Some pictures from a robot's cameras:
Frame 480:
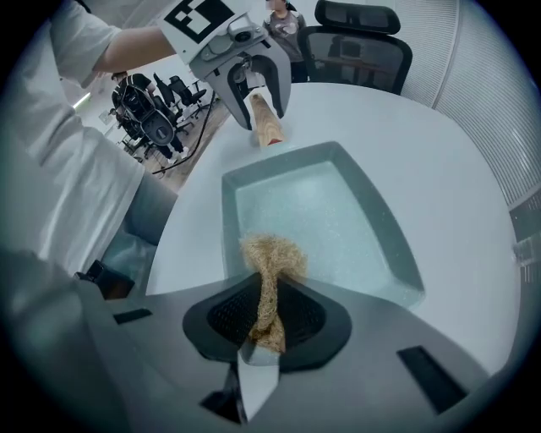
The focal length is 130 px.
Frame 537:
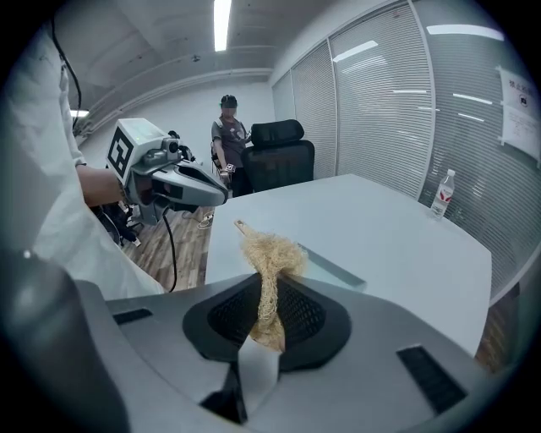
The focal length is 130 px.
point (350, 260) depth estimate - 28.2 centimeters
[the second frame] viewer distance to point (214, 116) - 248.0 centimeters
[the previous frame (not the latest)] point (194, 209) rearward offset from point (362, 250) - 7.5 centimeters
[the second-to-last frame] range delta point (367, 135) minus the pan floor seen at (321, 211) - 4.2 centimeters
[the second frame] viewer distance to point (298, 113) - 188.7 centimeters
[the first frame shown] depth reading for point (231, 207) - 14.9 centimeters
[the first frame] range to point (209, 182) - 20.1 centimeters
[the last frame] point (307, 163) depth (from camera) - 81.7 centimeters
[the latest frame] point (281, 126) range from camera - 71.4 centimeters
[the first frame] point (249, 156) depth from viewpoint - 20.6 centimeters
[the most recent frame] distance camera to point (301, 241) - 36.4 centimeters
